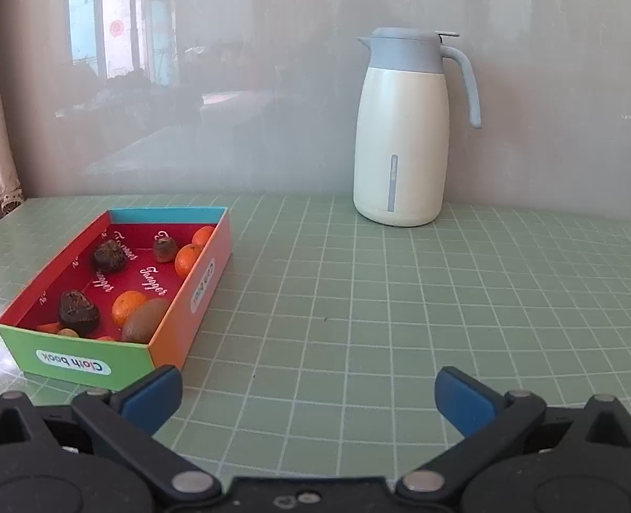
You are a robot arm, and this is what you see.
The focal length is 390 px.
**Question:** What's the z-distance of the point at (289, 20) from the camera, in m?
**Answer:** Close to 0.529 meters.

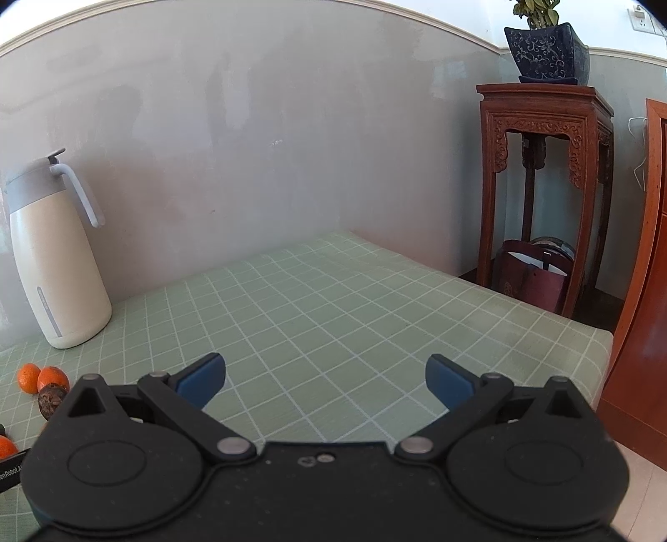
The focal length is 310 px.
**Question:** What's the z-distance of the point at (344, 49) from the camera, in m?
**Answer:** Close to 0.529 meters.

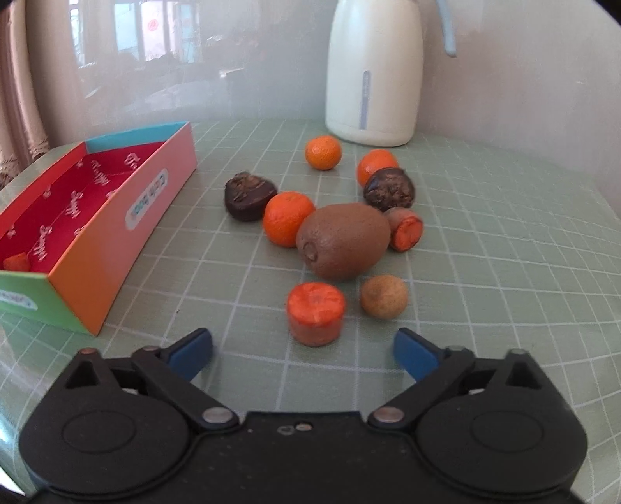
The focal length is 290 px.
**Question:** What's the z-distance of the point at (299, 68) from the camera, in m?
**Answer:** Close to 0.412 meters.

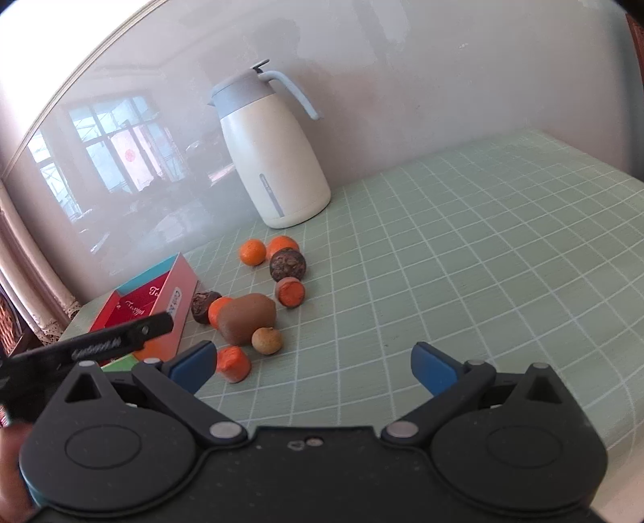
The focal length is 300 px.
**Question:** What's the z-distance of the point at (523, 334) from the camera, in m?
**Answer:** Close to 0.174 meters.

